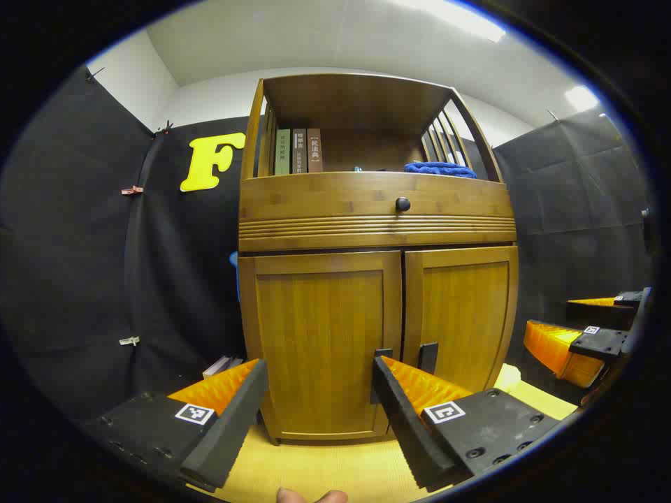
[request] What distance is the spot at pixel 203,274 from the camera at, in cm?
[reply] approx. 73.9 cm
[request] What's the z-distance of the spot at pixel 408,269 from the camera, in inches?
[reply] approx. 14.2 in
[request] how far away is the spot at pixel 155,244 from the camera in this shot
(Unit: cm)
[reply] approx. 69.0 cm
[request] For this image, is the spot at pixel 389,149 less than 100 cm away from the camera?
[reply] yes
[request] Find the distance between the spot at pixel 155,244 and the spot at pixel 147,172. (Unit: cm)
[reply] approx. 39.8 cm
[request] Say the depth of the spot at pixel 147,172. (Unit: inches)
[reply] approx. 26.9 in
